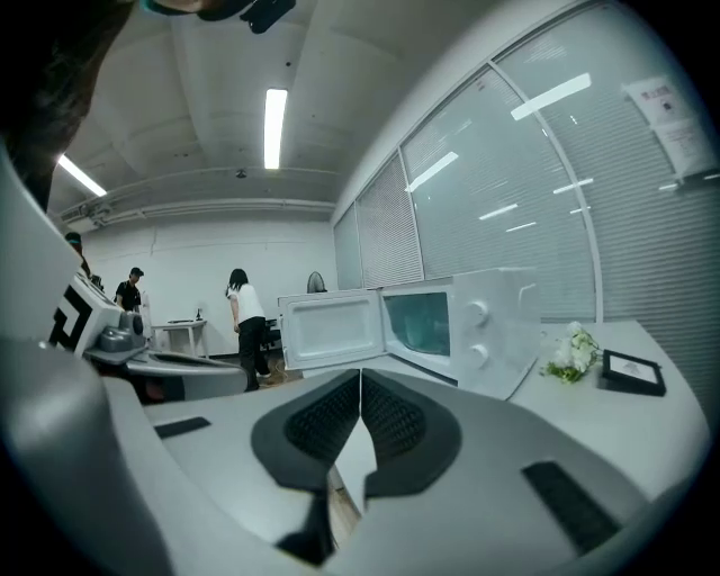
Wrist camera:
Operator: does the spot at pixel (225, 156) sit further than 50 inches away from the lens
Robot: yes
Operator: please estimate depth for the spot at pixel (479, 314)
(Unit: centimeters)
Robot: about 24.4 centimeters
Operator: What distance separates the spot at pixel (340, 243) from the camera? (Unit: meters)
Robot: about 3.041 meters
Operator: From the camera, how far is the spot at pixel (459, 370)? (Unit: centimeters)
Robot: about 29.4 centimeters
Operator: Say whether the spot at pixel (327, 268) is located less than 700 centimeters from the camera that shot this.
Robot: yes
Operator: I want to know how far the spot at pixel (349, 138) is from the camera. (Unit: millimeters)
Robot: about 2358 millimeters
